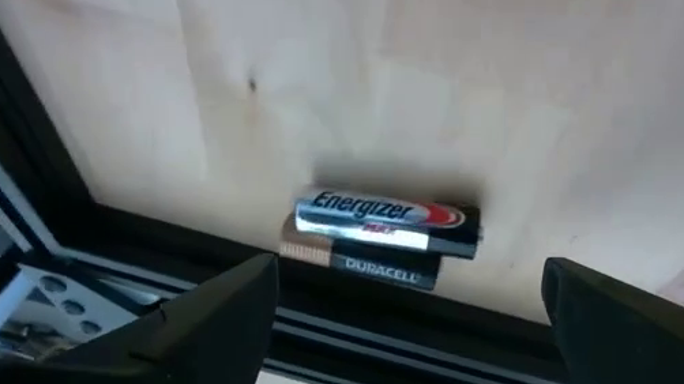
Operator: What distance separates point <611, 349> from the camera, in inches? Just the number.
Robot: 3.0
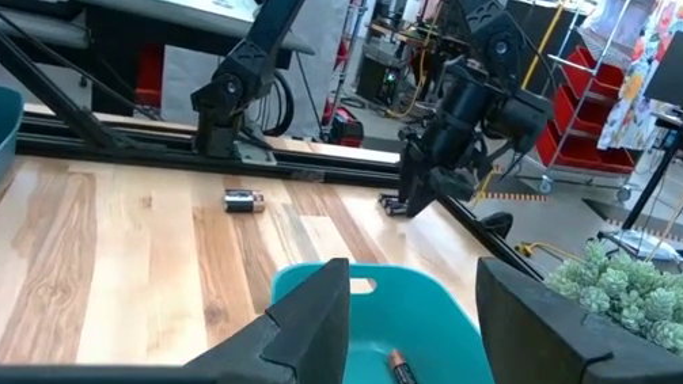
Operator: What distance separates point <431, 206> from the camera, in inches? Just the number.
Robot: 28.4
